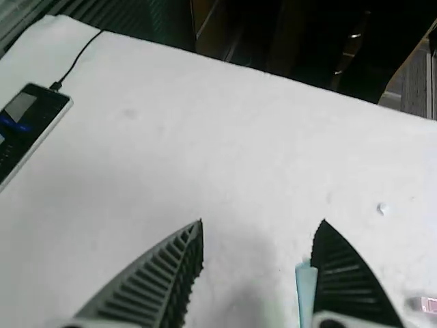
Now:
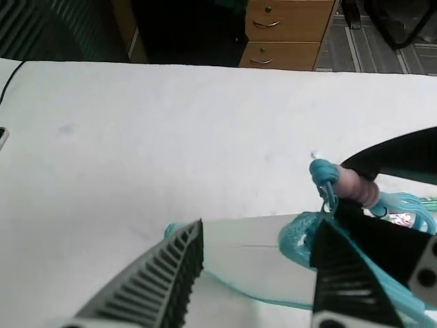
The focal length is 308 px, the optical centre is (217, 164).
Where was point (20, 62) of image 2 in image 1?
[99, 31]
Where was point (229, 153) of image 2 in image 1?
[289, 182]
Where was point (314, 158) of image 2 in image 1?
[380, 212]
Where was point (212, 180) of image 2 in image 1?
[264, 207]
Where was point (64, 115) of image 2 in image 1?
[130, 98]
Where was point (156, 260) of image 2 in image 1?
on the gripper
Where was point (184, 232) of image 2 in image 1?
on the gripper
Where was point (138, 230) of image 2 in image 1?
hidden
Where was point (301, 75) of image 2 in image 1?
[385, 114]
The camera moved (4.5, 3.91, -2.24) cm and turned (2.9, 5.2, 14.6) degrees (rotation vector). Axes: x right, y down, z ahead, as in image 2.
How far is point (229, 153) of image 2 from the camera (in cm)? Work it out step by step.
Same point in image 1: (289, 182)
Lens distortion: small
With the camera's turn undone = (289, 182) rotated by (-2.9, -5.2, -14.6) degrees = (265, 182)
Parallax in x = 265 - 229 = 36 px
Pixels from centre = 265 - 217 = 48 px
Depth = (focal length * move right - pixels from centre * move ahead) / parallax = (308 * 4.5 - 48 * (-2.24)) / 36 = (1386 - (-107.52)) / 36 = 1493.52 / 36 = 41.5 cm
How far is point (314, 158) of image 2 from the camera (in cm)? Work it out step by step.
Same point in image 1: (380, 212)
Lens distortion: small
With the camera's turn undone = (380, 212) rotated by (-2.9, -5.2, -14.6) degrees = (355, 188)
Parallax in x = 355 - 314 = 41 px
Pixels from centre = 355 - 217 = 138 px
Depth = (focal length * move right - pixels from centre * move ahead) / parallax = (308 * 4.5 - 138 * (-2.24)) / 41 = (1386 - (-309.12)) / 41 = 1695.12 / 41 = 41.3 cm
